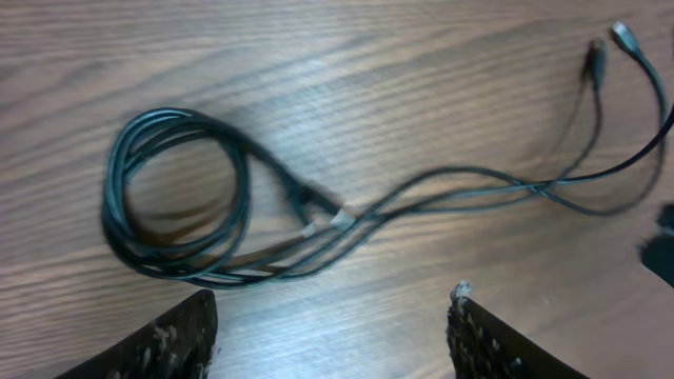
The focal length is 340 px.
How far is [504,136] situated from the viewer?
298mm

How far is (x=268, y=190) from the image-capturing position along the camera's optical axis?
0.253 meters

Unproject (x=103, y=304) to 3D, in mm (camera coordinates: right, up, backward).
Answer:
(-162, -79, -233)

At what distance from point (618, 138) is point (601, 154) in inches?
0.97

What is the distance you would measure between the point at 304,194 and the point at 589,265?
297 millimetres

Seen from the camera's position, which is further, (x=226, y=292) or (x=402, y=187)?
(x=402, y=187)

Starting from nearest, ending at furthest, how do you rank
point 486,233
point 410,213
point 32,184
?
point 32,184
point 410,213
point 486,233

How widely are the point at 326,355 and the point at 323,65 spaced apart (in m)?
0.229

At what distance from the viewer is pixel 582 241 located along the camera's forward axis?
0.334 meters

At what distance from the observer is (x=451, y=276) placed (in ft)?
0.986

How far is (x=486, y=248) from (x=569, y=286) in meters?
0.110

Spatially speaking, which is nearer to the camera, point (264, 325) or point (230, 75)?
point (230, 75)

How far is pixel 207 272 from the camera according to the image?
0.247m

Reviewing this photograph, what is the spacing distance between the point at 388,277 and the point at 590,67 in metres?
0.268

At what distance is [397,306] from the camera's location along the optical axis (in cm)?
29.1

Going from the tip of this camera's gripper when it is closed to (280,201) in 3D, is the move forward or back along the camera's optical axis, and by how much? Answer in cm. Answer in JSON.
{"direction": "forward", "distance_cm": 16.1}

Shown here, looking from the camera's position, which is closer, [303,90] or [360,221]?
[303,90]

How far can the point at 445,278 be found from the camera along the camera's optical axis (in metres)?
0.300

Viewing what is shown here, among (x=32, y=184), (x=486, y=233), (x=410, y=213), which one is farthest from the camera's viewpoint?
(x=486, y=233)

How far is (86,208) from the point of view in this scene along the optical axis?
0.225 m

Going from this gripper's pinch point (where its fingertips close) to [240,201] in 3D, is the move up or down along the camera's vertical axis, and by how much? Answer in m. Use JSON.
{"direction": "up", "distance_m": 0.026}

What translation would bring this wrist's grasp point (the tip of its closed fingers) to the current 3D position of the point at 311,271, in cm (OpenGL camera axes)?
(-2.0, -2.9, -17.3)

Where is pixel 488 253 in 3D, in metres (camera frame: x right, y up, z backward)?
(0.135, -0.057, -0.308)

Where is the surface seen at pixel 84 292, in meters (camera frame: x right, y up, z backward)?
(-0.172, -0.069, -0.230)

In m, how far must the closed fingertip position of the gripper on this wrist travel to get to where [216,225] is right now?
0.175

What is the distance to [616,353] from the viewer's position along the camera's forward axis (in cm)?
36.2

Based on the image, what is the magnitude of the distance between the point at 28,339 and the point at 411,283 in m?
0.276
